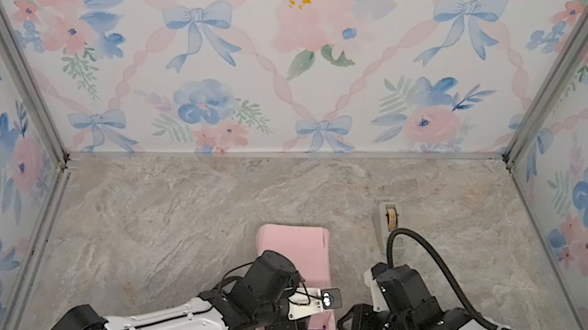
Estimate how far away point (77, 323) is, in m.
0.480
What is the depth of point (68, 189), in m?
1.190
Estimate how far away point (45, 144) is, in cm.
121.0
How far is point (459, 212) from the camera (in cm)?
113.7
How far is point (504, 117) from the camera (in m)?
1.208
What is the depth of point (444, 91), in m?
1.142
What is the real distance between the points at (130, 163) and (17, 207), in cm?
28.9
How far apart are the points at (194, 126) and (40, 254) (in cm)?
47.9
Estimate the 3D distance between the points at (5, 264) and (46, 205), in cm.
21.9
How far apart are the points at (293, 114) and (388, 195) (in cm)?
31.3
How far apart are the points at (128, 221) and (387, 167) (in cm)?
66.5
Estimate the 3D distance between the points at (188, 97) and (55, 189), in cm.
43.3
